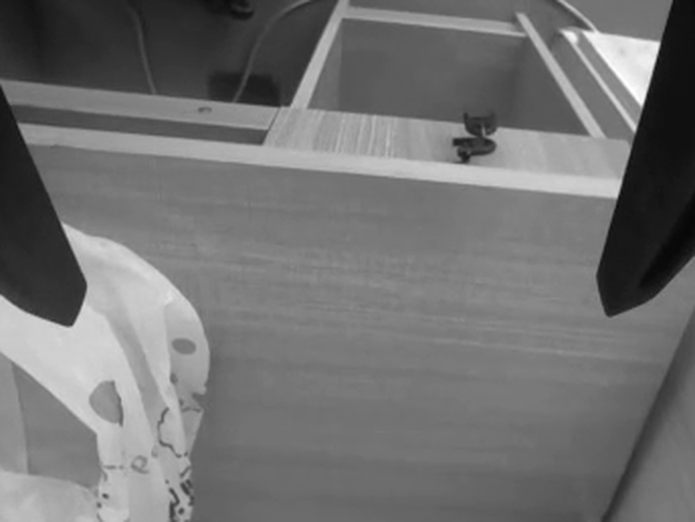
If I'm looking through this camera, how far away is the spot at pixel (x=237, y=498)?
23.6 inches.
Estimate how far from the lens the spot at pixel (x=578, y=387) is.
19.3 inches.
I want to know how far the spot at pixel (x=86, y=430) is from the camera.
21.4 inches.
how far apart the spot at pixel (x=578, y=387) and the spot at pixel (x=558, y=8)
27.9 inches.
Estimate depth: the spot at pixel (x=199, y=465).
22.8 inches.
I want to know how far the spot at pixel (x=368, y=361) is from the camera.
19.7 inches.
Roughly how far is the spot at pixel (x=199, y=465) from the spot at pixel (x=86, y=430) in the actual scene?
3.9 inches.
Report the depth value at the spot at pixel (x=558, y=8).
38.7 inches.
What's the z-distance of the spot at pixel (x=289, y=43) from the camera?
41.7 inches.
